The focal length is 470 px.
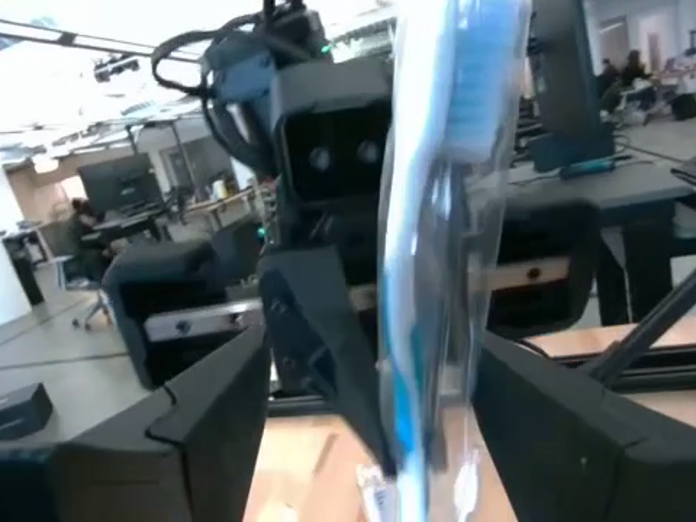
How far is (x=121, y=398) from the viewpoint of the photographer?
2787 mm

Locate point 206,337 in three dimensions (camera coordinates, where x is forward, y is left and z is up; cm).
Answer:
(19.6, 6.0, -3.2)

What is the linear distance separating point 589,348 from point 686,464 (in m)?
0.689

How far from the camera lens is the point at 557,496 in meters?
0.072

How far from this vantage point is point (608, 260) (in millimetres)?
963

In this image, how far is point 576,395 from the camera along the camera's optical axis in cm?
7.3

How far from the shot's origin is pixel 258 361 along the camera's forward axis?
0.303ft

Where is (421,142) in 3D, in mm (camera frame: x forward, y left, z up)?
(94, -14, 23)

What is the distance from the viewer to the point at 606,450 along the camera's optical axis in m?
0.062

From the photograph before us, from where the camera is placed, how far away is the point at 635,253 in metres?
0.923

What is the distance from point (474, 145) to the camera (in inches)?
3.73

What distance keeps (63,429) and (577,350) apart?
2.811 meters

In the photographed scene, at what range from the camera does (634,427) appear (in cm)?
6.4

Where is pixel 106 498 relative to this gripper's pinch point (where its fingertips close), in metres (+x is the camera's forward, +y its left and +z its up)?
(-0.069, 0.026, -0.001)

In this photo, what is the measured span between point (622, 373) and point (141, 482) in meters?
0.691

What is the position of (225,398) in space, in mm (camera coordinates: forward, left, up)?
(73, 19, -22)

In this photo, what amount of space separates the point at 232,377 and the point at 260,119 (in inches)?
6.01
